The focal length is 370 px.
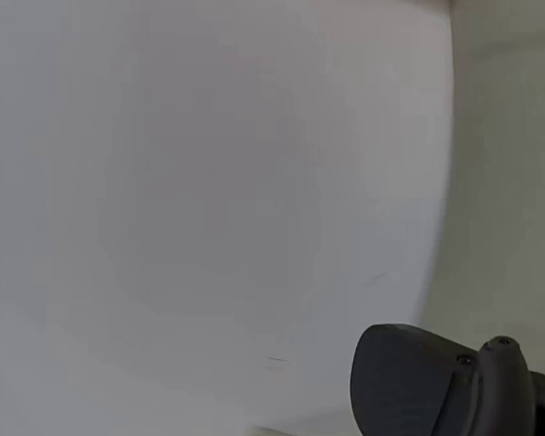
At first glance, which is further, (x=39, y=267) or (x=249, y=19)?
(x=39, y=267)

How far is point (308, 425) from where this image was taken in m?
1.20

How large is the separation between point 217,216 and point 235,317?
0.34 meters

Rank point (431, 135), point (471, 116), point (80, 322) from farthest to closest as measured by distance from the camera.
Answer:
1. point (80, 322)
2. point (431, 135)
3. point (471, 116)

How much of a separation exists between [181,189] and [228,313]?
1.427ft

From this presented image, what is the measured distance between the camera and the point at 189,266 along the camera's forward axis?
3.918ft

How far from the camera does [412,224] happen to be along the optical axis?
43.35 inches

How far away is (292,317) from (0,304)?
49.33 inches

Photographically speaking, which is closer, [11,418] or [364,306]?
[364,306]

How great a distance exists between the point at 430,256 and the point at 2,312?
168.4 centimetres

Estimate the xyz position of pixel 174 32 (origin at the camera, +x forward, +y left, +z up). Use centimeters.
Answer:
(112.5, 31.1, 63.4)

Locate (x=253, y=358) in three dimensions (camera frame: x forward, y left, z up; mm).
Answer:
(1197, 41, -464)

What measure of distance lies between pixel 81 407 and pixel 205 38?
153.3cm

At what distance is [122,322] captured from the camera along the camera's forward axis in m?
1.24

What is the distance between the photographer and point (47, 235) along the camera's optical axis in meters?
1.25

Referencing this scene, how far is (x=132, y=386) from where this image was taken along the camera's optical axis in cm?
126.1

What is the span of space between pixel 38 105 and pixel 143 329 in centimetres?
98.3

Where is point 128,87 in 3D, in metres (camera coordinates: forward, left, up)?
(1.164, 0.490, 0.457)

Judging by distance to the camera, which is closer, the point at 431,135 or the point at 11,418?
the point at 431,135

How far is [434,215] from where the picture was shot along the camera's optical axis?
108.2 centimetres

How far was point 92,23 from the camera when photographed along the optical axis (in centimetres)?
115.2

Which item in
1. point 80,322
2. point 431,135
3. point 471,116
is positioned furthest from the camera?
point 80,322

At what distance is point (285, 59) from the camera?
3.603 ft
